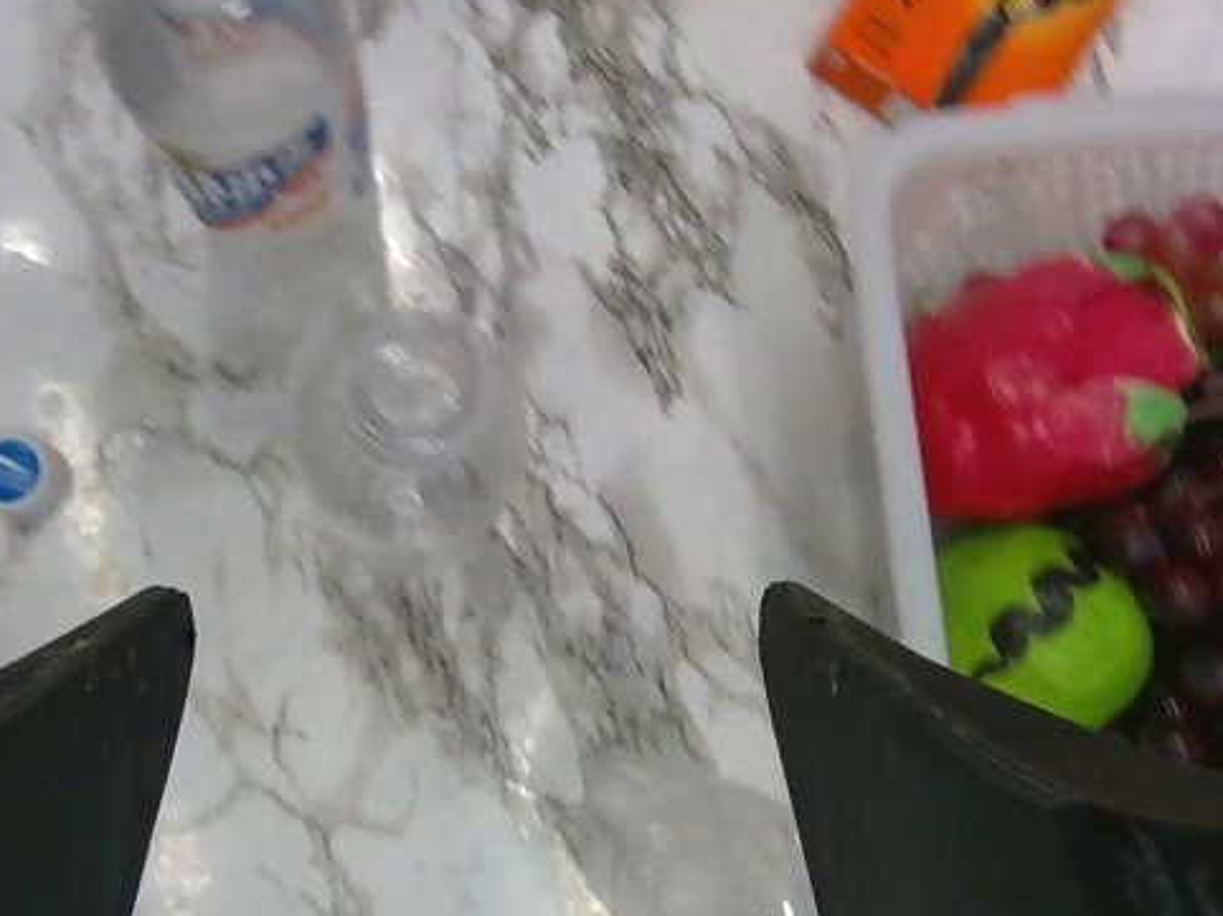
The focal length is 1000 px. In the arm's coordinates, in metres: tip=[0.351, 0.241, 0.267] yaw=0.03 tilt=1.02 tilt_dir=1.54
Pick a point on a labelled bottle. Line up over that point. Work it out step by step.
Labelled bottle: at (227, 41)
Where the gripper would land: (437, 621)
Offset right in the picture ≈ -0.056 m
Offset up in the picture ≈ 0.144 m
Picture right, in the arm's axes = (cos(yaw), sin(yaw)) = (cos(0.03), sin(0.03)) = (1.000, 0.030)
Picture up, in the arm's axes = (-sin(yaw), cos(yaw)) = (-0.030, 1.000)
Move = offset right · picture right + offset up · picture up = -0.056 · (1.000, 0.030) + 0.144 · (-0.030, 1.000) = (-0.060, 0.142) m
New position = tip + move = (0.351, 0.241) + (-0.060, 0.142) = (0.291, 0.383) m
Distance to move = √((-0.060)² + 0.142²) = 0.154 m
Lined up before the move (within 0.02 m)? 0.154 ≥ 0.02, so no
